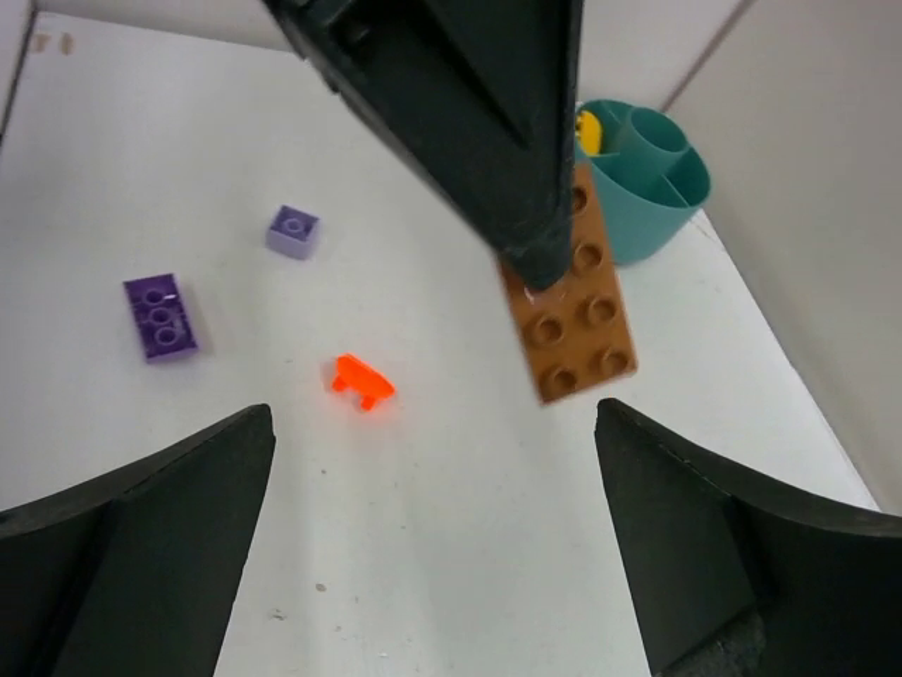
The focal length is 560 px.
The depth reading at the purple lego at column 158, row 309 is 36.3 centimeters.
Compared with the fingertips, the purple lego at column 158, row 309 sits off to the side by 18.8 centimeters to the left.
